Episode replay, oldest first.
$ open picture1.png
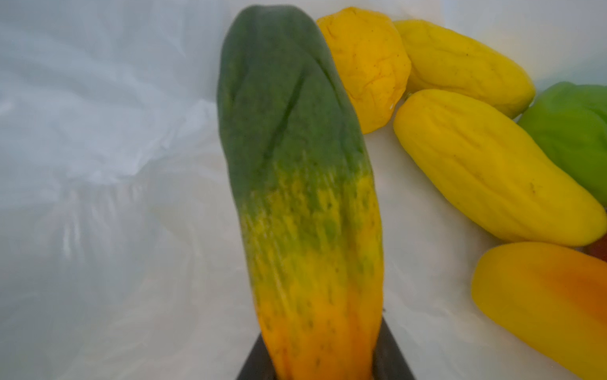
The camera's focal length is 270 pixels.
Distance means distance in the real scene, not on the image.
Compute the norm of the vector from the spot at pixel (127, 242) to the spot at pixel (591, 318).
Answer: 24.6 cm
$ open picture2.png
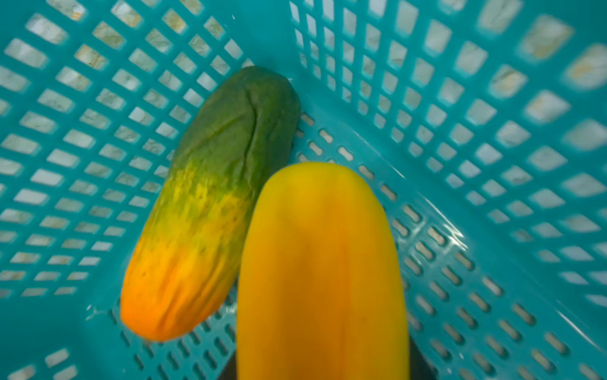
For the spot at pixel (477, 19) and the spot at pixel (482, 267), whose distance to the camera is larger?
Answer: the spot at pixel (482, 267)
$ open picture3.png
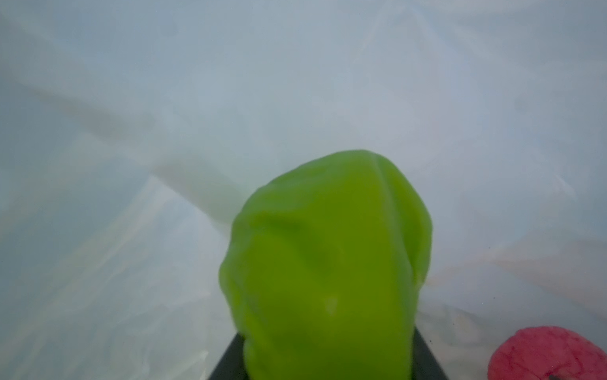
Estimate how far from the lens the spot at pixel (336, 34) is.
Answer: 30.2 cm
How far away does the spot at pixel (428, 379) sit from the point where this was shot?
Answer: 6.3 cm
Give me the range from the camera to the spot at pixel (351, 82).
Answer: 31.2 cm
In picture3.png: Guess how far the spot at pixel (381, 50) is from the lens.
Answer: 30.0 cm
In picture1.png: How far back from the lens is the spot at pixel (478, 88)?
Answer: 16.1 cm
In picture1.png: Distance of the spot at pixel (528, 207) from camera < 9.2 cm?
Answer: no
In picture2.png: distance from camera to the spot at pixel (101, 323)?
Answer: 17.3 cm
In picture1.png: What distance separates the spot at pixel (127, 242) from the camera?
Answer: 17.3 cm
